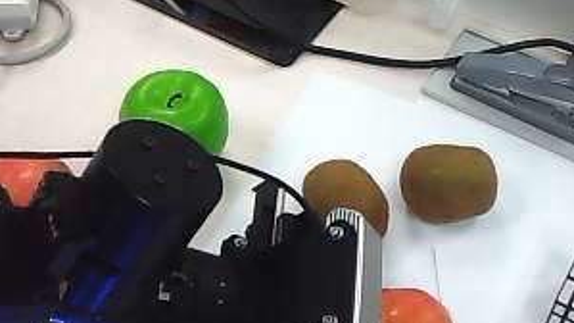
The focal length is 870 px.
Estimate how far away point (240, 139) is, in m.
0.698
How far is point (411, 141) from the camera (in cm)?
70.3
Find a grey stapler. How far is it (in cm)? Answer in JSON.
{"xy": [555, 97], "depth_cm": 68.9}
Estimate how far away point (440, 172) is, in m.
0.624
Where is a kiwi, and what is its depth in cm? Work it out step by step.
Location: (448, 183)
Endpoints: (400, 183), (496, 183)
Size in the image = 496 - 400 = 96 px
Real size ~ 6.9 cm
Depth = focal length * real size / size in the image = 870 * 6.9 / 96 = 62.5 cm
